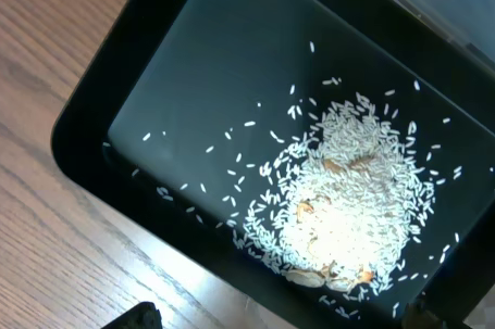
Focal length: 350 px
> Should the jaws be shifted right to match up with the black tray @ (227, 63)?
no
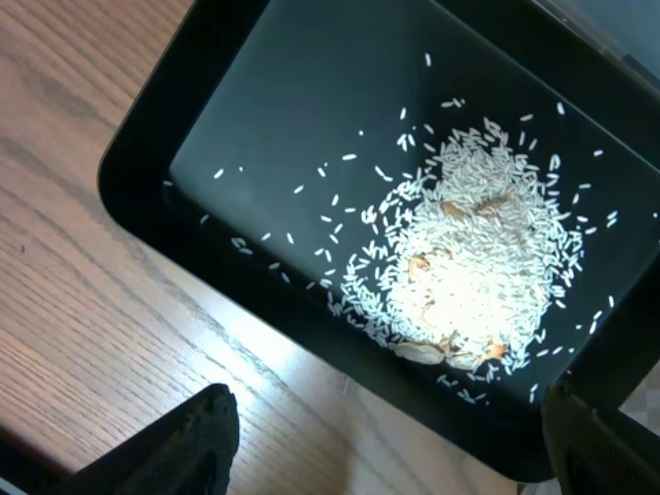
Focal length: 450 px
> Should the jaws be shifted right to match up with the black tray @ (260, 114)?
no
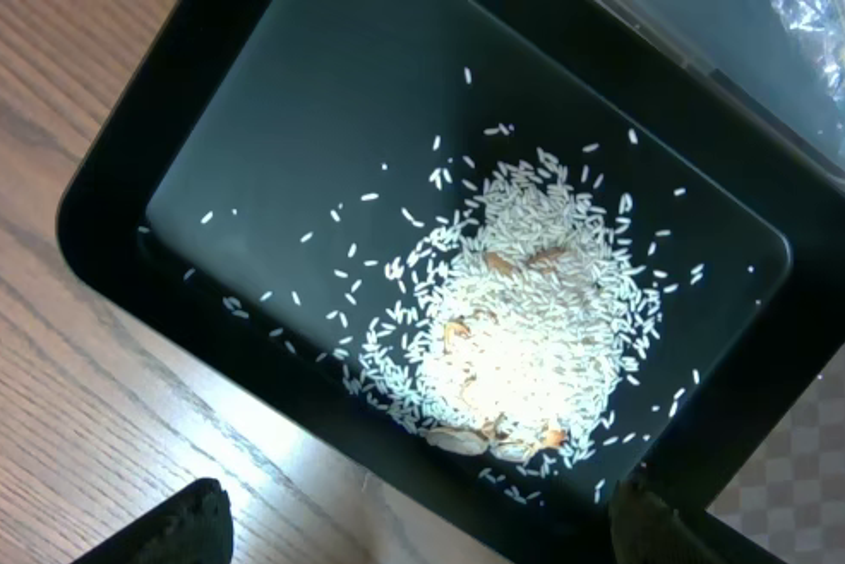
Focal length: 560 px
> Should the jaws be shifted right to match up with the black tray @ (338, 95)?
no
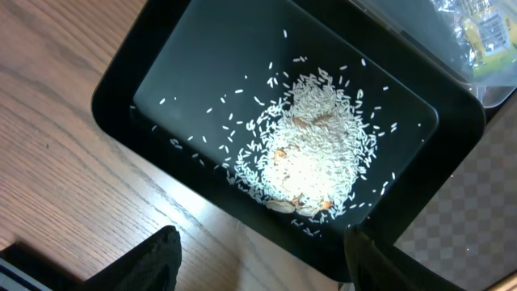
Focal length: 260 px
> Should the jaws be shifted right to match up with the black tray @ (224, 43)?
no
